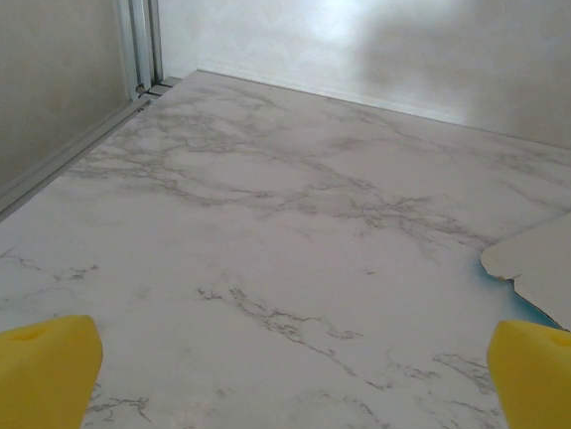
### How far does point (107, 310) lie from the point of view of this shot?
Its depth is about 21.2cm.

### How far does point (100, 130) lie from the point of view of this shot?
Its depth is about 39.1cm.

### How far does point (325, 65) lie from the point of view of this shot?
Its depth is about 45.8cm.

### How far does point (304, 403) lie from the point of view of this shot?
Its depth is about 18.5cm.

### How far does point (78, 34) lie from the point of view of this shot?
Its depth is about 38.2cm.

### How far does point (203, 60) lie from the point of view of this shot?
Its depth is about 49.1cm.

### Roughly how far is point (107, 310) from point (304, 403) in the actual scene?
I get 11.6cm.

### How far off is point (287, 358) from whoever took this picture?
I'd estimate 20.2cm.

